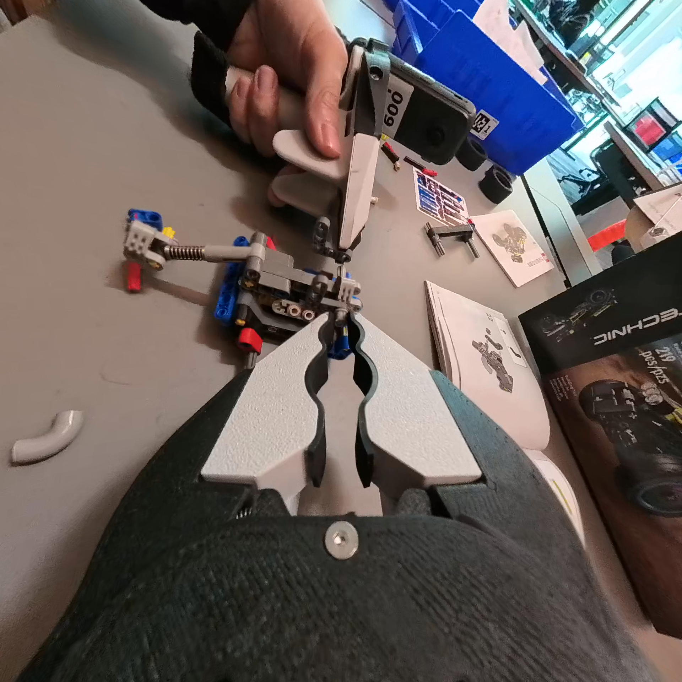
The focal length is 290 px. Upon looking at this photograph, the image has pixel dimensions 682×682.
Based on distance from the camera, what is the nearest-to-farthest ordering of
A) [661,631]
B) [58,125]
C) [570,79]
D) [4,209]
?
[4,209] → [58,125] → [661,631] → [570,79]

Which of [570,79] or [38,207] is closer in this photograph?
[38,207]

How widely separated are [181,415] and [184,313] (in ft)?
0.171

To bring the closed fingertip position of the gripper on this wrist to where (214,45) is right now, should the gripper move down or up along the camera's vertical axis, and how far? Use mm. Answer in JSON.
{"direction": "up", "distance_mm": 163}

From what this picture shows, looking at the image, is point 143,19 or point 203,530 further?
point 143,19

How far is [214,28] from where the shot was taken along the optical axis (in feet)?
0.574

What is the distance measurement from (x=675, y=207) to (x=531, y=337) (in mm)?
230

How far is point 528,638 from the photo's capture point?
0.130 feet

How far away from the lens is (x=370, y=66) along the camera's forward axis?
160 millimetres

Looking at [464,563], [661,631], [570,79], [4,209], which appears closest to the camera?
[464,563]

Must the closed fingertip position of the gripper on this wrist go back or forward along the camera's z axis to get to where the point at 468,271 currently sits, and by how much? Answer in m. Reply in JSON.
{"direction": "forward", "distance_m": 0.150}

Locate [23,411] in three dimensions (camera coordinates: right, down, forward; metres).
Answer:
(-0.117, 0.026, 0.106)

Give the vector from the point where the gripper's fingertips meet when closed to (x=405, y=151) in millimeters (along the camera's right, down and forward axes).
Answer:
(79, -219, 200)

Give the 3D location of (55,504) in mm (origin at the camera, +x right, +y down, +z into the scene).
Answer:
(-100, 57, 100)

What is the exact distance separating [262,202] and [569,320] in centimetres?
28.1

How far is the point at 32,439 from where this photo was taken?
0.328 feet

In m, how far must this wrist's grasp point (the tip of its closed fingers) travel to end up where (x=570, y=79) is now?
3.842

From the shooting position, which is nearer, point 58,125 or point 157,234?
point 157,234

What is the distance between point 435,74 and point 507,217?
21.5 centimetres

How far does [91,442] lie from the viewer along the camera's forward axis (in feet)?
0.365

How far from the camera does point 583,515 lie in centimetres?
22.6

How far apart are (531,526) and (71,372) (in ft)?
0.529

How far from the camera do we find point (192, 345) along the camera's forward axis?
0.143m

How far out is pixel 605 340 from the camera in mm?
235

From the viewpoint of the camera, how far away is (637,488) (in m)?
0.213

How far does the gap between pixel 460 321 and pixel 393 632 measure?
0.234 meters

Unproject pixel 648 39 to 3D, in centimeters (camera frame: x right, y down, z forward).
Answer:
(411.1, -403.5, 383.0)
